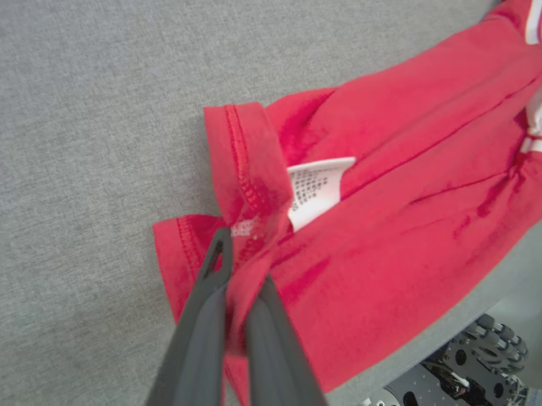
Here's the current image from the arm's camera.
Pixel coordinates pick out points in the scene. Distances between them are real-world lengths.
Measured point to point, pixel (370, 172) and pixel (292, 112) are 0.054 m apart.
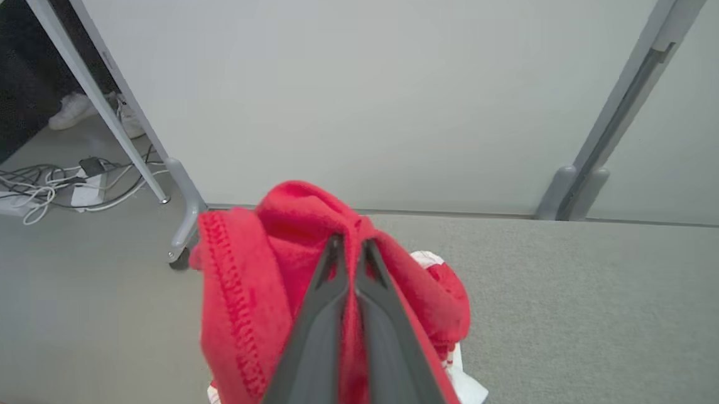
Measured point to point, pixel (482, 242) and pixel (675, 81) are 0.493 m apart.
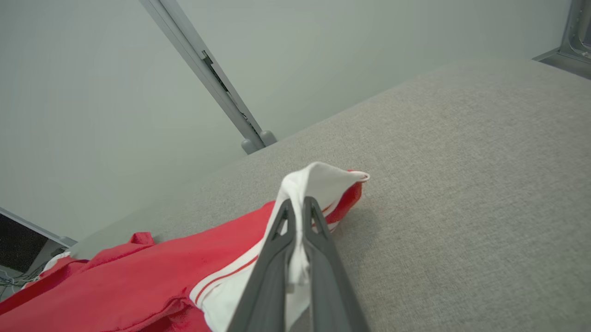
Measured point to point, pixel (72, 252) and pixel (450, 266) are 0.678 m apart.
